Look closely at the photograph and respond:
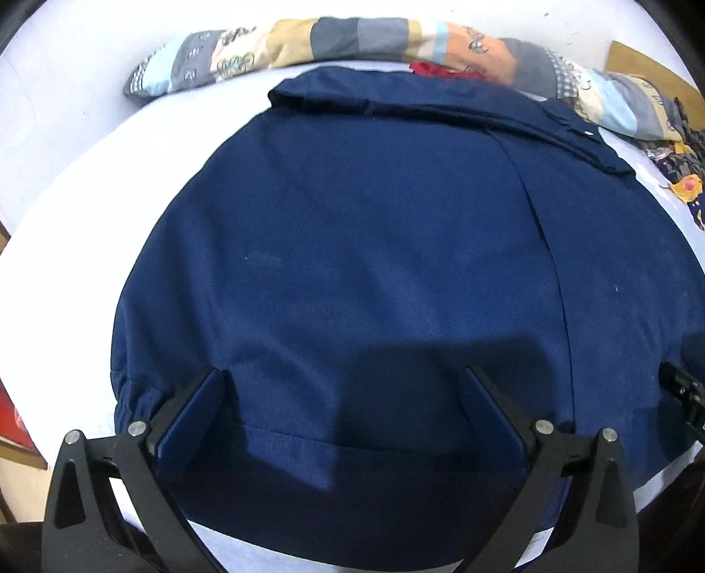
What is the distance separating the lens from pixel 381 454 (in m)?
0.08

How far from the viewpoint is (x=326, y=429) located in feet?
0.29

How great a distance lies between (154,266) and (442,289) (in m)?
0.14

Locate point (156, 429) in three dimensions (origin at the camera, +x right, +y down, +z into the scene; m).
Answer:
(-0.057, 0.042, 0.057)

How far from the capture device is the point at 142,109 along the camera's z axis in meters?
0.50

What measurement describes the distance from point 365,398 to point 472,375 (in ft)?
0.13

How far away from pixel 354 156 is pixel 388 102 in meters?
0.10

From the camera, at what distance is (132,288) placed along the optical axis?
10.3cm

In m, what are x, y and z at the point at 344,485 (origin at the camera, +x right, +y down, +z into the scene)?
(-0.002, 0.069, 0.077)

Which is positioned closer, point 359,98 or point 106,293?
point 106,293

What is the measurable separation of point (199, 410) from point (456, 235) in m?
0.14

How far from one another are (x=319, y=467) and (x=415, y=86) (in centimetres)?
35.2

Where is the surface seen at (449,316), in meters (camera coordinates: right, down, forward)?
(0.041, 0.013, 0.111)

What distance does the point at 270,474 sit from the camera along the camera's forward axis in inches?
3.09

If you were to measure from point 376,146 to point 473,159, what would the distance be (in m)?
0.07

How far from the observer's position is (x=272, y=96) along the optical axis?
0.25m

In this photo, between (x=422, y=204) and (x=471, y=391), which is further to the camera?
(x=422, y=204)

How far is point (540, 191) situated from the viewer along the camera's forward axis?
0.15 metres

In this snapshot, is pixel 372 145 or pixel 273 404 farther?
pixel 372 145

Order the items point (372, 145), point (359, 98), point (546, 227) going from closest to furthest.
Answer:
point (546, 227) → point (372, 145) → point (359, 98)

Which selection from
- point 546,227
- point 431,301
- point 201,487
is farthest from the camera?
point 546,227

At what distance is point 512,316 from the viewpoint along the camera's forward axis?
4.28 inches

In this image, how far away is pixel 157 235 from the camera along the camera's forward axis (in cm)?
12.4
